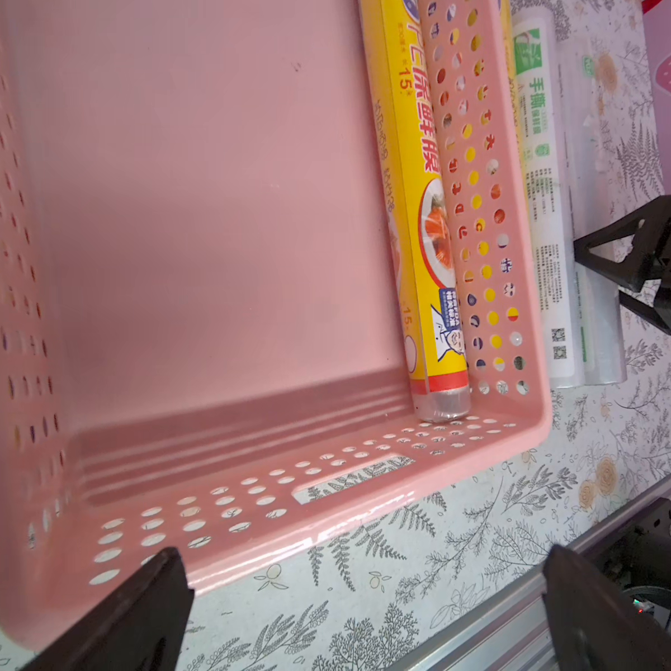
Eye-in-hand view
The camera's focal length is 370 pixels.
[request] hmm, the pink basket at (151, 145)... left of my hand or right?
Options: left | right
[reply] left
[request] Along the approach direction, how far is the pink basket at (151, 145) past the fingertips?
Options: 0.163m | 0.076m
[reply] 0.163m
[request] quick one: wrist camera frame, up or down for the fingers to point at the pink basket at (151, 145)
Options: up | down
[reply] up
